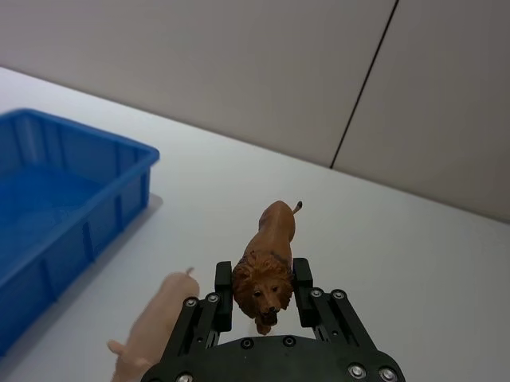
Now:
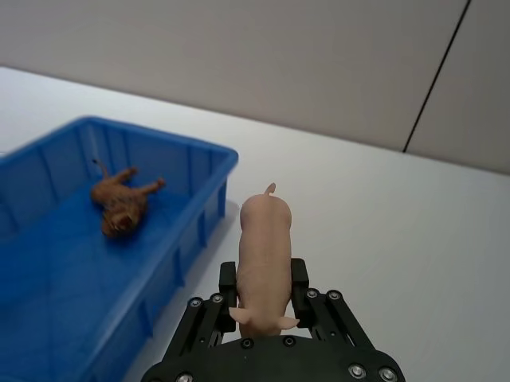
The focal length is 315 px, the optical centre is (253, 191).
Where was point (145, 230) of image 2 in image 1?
[69, 214]
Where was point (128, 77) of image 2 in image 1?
[81, 76]
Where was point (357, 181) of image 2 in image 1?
[277, 186]
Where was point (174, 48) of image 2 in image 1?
[125, 53]
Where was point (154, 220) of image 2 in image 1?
[79, 207]
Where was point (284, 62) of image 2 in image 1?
[224, 76]
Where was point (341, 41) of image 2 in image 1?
[273, 63]
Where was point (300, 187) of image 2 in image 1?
[224, 188]
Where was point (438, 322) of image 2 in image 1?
hidden
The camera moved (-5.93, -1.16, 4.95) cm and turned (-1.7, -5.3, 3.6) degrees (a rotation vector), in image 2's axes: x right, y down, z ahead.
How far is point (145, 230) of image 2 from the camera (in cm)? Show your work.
Match in image 1: (69, 214)
Lens distortion: small
Corrected for the turn = (69, 214) rotated by (1.7, 5.3, -3.6) degrees = (108, 214)
Shift in x = 108 - 145 = -37 px
Pixels from centre = 108 - 253 = -145 px
Depth = (focal length * move right - pixels from centre * move ahead) / shift = (315 * (-5.93) - (-145) * 4.95) / (-37) = (-1867.95 - (-717.75)) / (-37) = -1150.2 / (-37) = 31.1 cm
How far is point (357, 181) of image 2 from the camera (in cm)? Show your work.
Match in image 1: (277, 186)
Lens distortion: small
Corrected for the turn = (277, 186) rotated by (1.7, 5.3, -3.6) degrees = (306, 174)
Shift in x = 306 - 357 = -51 px
Pixels from centre = 306 - 253 = 53 px
Depth = (focal length * move right - pixels from centre * move ahead) / shift = (315 * (-5.93) - 53 * 4.95) / (-51) = (-1867.95 - 262.35) / (-51) = -2130.3 / (-51) = 41.8 cm
